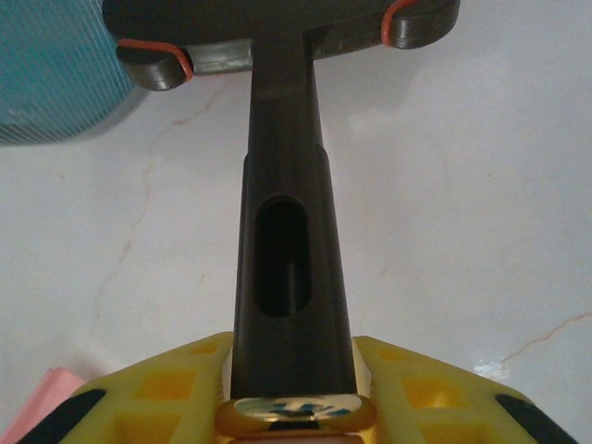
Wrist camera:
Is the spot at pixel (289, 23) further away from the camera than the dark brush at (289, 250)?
yep
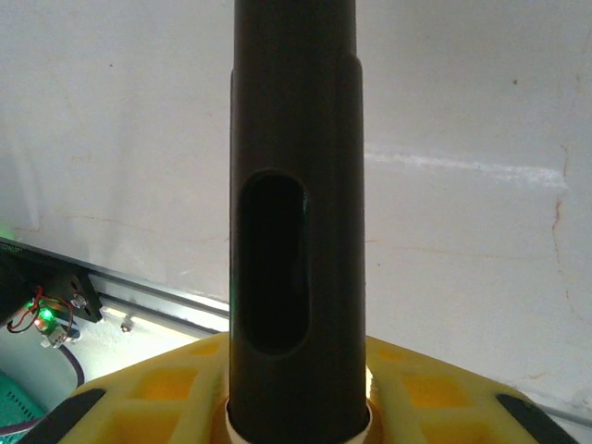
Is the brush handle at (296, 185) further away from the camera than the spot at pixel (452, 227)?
nope
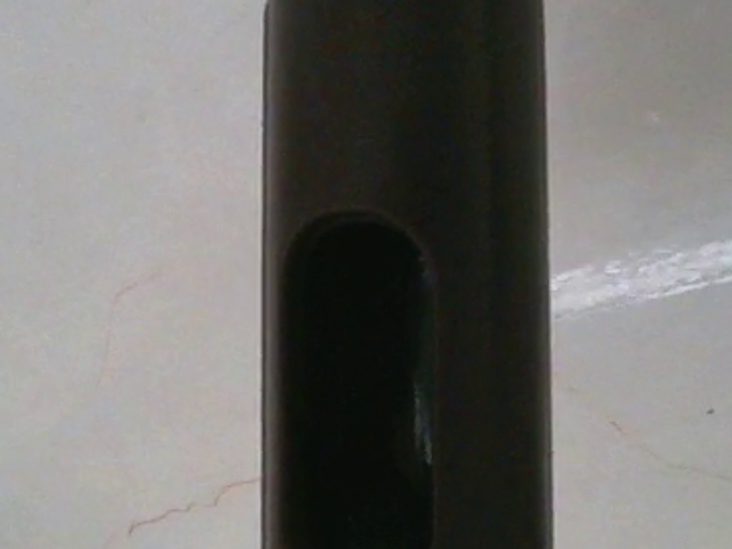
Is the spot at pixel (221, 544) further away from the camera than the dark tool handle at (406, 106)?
yep
